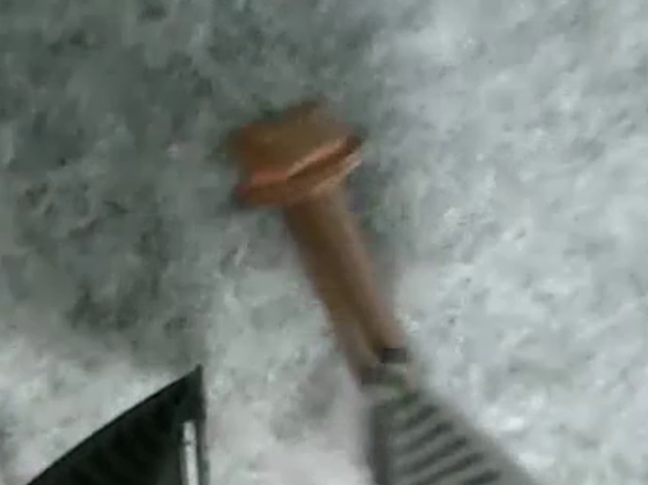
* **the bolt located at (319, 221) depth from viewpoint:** 13.2 centimetres
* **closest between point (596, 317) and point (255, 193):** point (255, 193)
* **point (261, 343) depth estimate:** 13.7 centimetres
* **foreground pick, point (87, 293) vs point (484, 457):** point (484, 457)
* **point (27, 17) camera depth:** 12.2 centimetres
